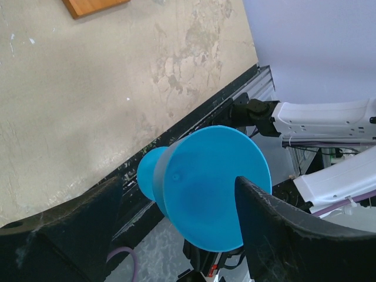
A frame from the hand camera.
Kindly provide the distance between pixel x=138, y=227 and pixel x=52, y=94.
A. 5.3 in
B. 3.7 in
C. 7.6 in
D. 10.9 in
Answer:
D
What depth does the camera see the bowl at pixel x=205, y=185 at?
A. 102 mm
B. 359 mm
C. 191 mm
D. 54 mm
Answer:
C
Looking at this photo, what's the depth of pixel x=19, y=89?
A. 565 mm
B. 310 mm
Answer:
B
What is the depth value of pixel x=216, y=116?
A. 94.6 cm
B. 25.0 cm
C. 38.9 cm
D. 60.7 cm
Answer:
D
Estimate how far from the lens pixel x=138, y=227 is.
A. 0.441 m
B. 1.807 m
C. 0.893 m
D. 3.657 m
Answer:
A
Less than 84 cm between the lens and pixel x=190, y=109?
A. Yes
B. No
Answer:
A
